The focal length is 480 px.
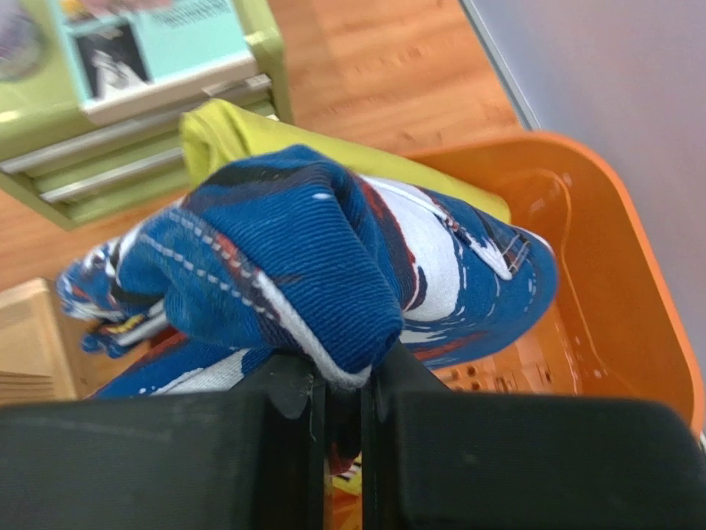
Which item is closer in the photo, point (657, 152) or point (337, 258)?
point (337, 258)

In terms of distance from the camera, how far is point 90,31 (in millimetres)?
350

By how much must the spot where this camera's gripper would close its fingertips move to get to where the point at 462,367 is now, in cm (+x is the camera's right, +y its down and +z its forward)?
(11.1, 8.6, 32.7)

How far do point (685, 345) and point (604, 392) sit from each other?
111 mm

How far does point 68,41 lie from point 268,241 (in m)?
0.35

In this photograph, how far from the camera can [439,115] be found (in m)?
0.59

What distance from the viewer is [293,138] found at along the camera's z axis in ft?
1.05

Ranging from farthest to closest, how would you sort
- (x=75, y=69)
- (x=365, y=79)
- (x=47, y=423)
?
1. (x=365, y=79)
2. (x=75, y=69)
3. (x=47, y=423)

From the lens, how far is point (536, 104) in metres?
0.60

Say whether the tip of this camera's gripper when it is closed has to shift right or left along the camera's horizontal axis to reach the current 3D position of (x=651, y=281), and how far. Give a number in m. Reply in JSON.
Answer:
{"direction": "right", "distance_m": 0.228}

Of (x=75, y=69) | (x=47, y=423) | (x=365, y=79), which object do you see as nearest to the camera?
(x=47, y=423)

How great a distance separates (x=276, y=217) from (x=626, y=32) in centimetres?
48.3

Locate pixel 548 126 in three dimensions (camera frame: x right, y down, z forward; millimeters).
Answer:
(243, -171, 586)

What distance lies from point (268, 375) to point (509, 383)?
0.43 metres

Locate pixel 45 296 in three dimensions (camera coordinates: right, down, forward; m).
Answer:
(-0.297, 0.030, 0.454)

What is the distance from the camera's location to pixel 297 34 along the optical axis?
0.63 metres

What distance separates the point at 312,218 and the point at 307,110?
525mm

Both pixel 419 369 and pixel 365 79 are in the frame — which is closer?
pixel 419 369

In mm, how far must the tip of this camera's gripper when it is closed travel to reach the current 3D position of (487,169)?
319

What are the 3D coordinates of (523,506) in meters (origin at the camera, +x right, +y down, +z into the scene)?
(0.013, 0.018, 0.035)

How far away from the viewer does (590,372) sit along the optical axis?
0.45 m

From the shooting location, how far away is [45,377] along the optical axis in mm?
428

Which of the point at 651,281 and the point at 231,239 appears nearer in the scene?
the point at 231,239

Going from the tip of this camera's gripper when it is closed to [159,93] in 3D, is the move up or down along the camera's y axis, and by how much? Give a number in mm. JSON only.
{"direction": "up", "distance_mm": 144}

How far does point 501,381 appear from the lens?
1.559ft

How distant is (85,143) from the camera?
1.346 feet

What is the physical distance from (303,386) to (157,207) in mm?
510
